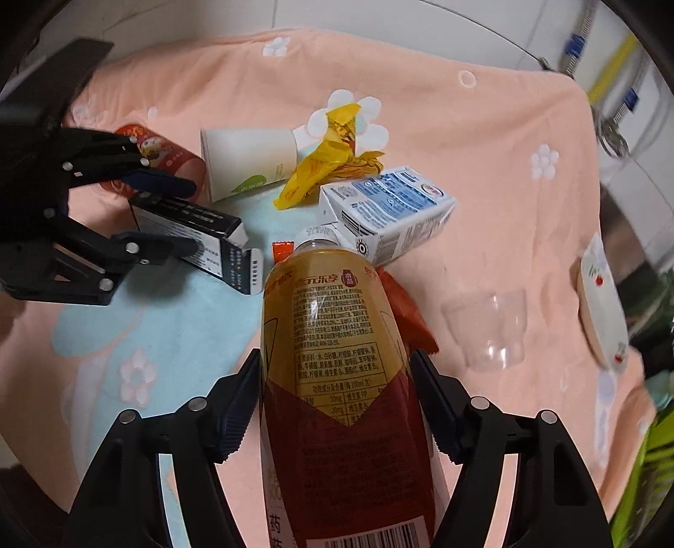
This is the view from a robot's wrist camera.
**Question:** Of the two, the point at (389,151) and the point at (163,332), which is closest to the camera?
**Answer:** The point at (163,332).

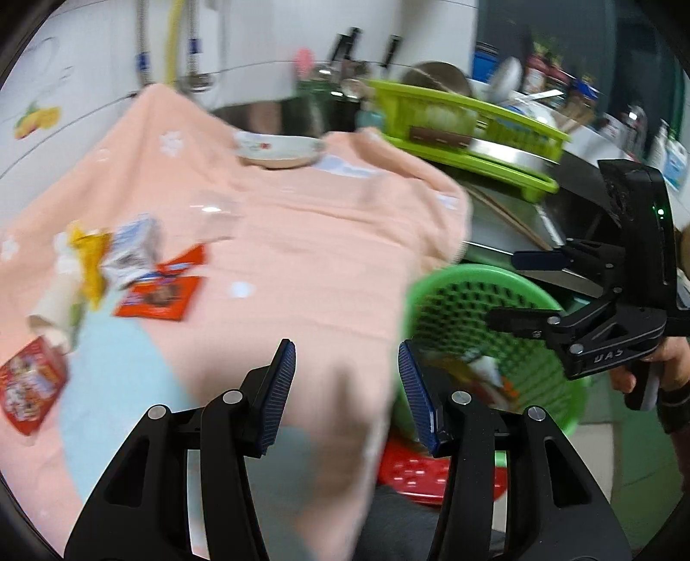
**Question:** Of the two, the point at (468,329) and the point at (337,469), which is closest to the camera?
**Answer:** The point at (337,469).

